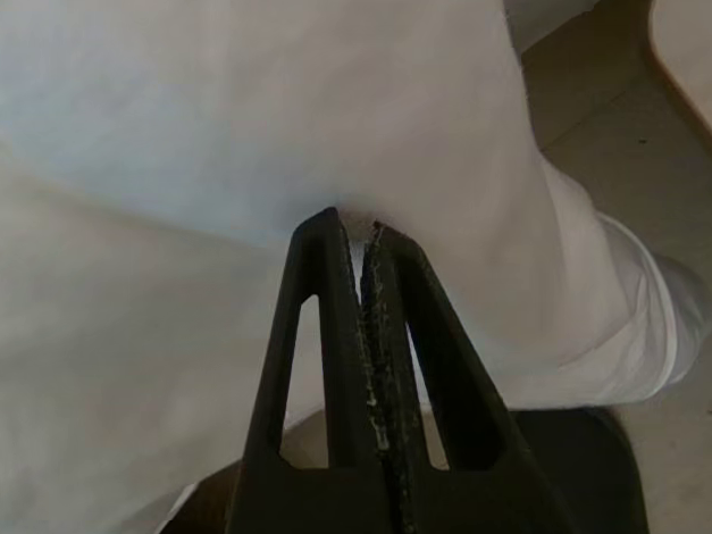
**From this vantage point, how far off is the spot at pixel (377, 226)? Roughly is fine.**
13 cm

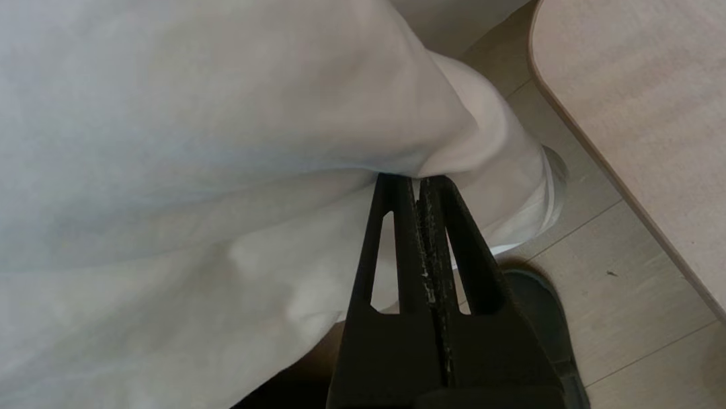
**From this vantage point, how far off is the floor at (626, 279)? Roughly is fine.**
61 cm

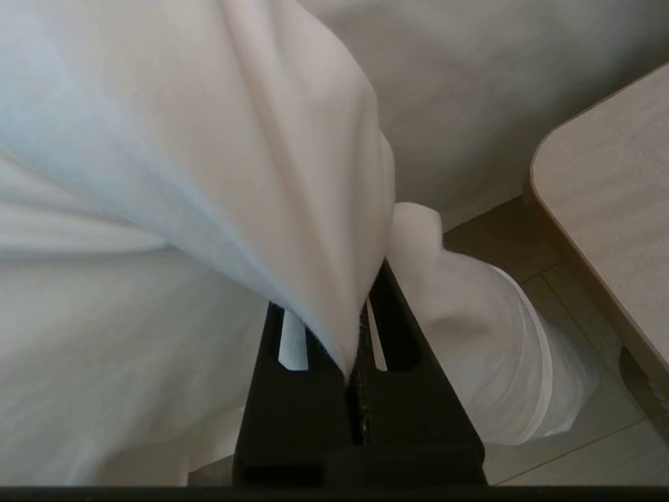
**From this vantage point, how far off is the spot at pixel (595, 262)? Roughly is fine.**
16 cm

